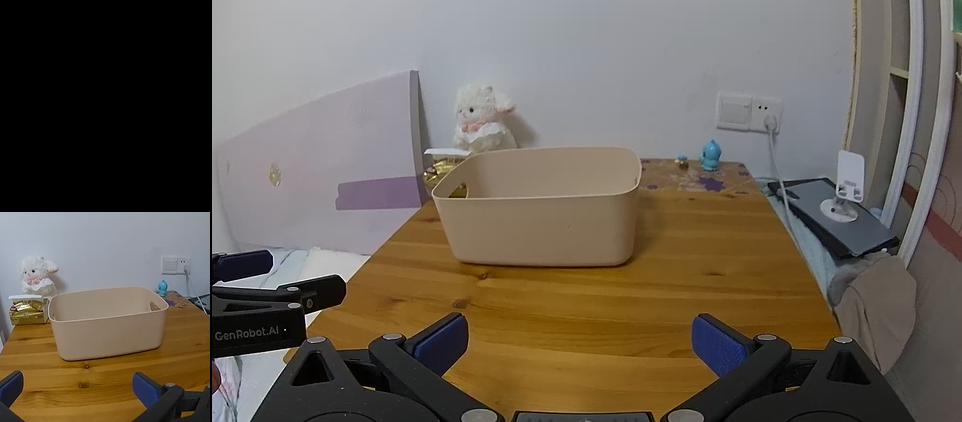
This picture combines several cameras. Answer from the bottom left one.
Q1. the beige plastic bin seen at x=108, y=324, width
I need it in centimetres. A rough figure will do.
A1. Approximately 26cm.

